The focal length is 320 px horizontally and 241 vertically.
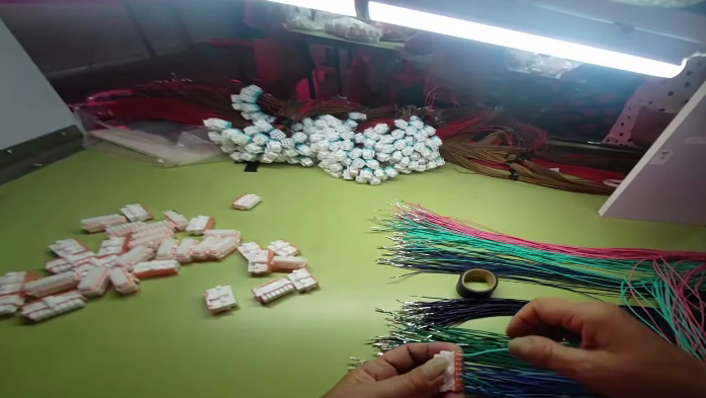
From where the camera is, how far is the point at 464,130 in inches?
27.22

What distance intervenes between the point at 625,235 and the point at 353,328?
19.46 inches

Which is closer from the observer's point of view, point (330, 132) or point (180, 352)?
point (180, 352)

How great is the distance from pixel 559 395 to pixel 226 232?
16.66 inches

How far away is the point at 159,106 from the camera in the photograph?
0.817m

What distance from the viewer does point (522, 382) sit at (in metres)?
0.235

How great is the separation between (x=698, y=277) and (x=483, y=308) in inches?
13.73

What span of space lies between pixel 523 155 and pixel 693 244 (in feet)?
1.354

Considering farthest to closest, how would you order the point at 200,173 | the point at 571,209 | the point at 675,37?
the point at 200,173
the point at 571,209
the point at 675,37

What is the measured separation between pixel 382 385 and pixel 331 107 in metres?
0.615

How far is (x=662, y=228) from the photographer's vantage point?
443mm

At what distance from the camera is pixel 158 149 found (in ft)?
2.137

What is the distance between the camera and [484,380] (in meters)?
0.242

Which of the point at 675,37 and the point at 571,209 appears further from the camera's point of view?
the point at 571,209

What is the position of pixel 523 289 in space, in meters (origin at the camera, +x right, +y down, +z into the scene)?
(0.202, 0.146, 0.335)

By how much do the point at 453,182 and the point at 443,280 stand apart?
0.291 meters

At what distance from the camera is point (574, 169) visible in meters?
0.625

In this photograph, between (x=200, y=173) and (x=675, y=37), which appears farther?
(x=200, y=173)

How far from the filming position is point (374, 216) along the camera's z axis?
0.471 metres

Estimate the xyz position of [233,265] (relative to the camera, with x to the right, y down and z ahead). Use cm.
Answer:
(-12.3, 10.0, 41.2)

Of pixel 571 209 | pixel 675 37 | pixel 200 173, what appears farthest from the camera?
pixel 200 173

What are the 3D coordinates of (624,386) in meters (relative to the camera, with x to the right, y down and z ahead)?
(0.147, 0.140, 0.126)

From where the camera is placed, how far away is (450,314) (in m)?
0.312
